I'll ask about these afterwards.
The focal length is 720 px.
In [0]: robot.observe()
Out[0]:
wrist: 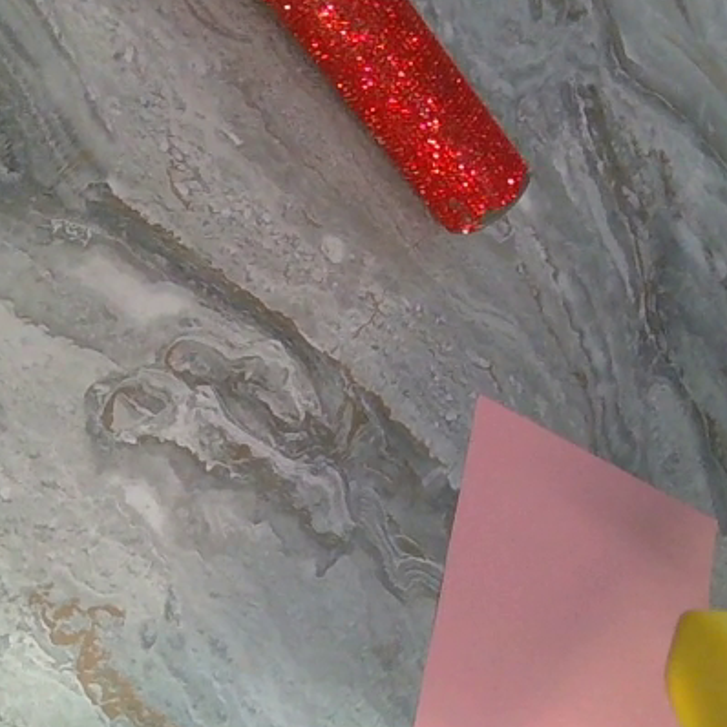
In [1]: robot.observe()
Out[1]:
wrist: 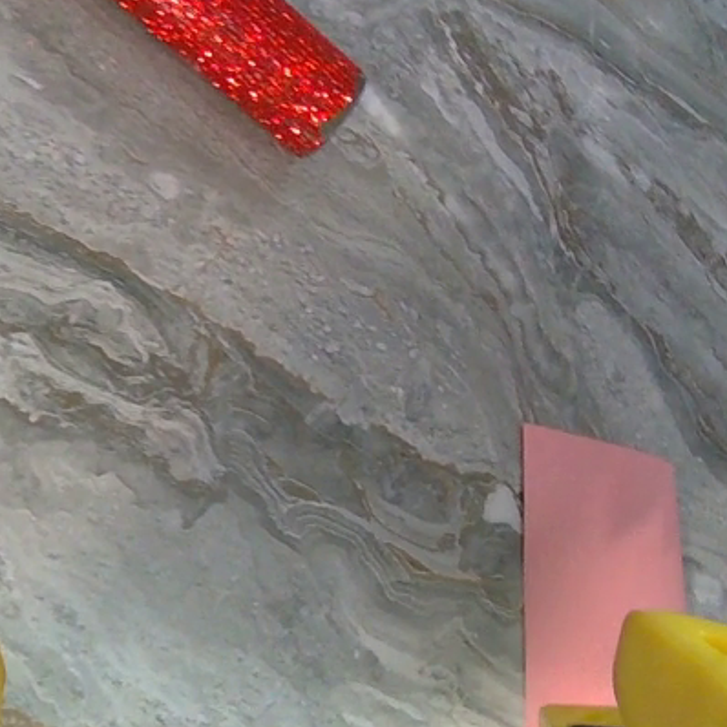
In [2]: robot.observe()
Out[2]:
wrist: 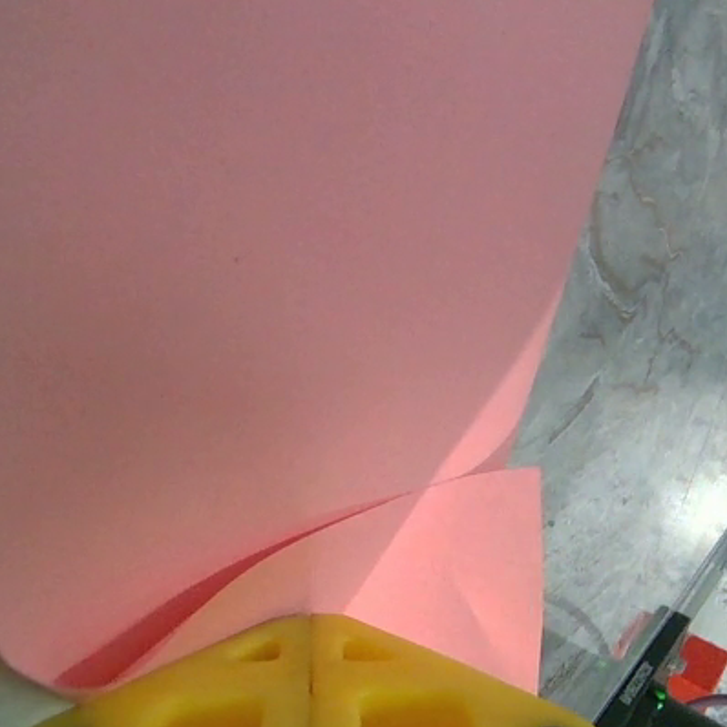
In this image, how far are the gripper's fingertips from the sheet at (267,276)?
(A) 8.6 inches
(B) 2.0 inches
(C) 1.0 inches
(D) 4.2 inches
(B) 2.0 inches
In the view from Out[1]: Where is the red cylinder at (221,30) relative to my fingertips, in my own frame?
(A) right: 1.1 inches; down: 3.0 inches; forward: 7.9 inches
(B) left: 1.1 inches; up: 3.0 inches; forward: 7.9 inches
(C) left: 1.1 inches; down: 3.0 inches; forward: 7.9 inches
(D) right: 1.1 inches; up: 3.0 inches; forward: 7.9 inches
(B) left: 1.1 inches; up: 3.0 inches; forward: 7.9 inches
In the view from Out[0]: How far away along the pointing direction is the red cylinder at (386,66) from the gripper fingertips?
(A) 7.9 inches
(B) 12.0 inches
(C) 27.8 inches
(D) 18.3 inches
(A) 7.9 inches
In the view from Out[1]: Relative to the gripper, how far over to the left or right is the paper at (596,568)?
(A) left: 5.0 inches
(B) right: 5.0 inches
(B) right: 5.0 inches
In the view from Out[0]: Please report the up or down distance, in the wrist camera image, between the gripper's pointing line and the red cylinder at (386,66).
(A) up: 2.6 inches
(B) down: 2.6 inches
(A) up: 2.6 inches
